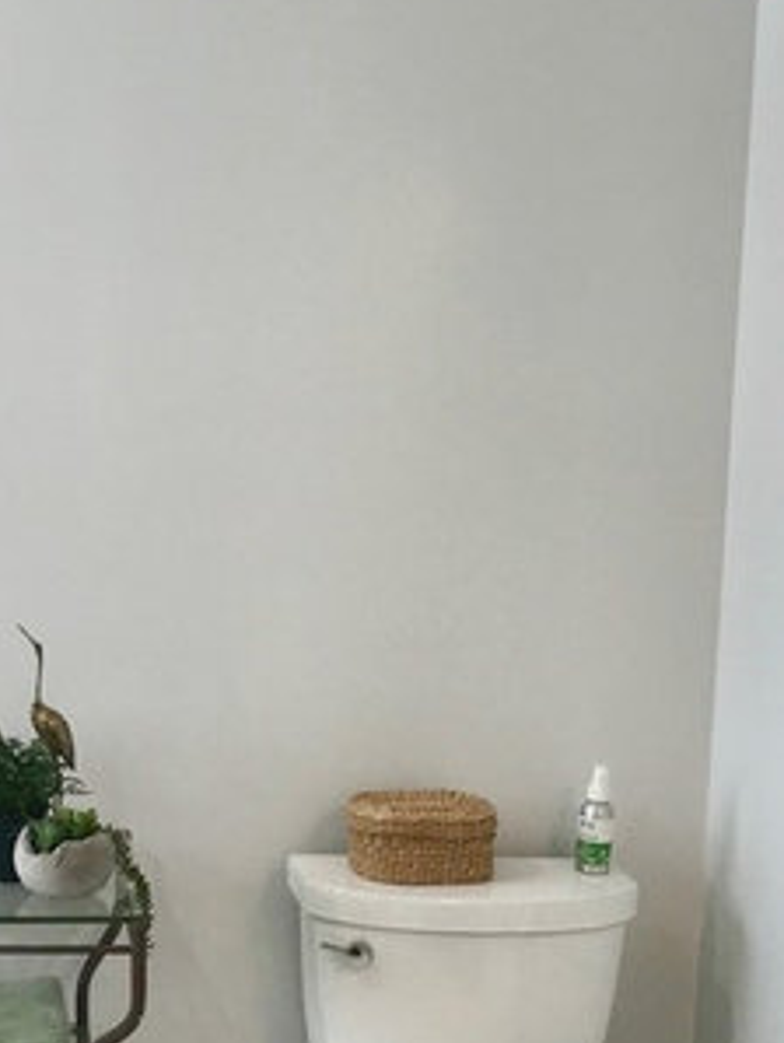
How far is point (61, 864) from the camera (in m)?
2.236
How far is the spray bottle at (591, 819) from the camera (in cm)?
243.0
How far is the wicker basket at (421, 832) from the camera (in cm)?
235.0
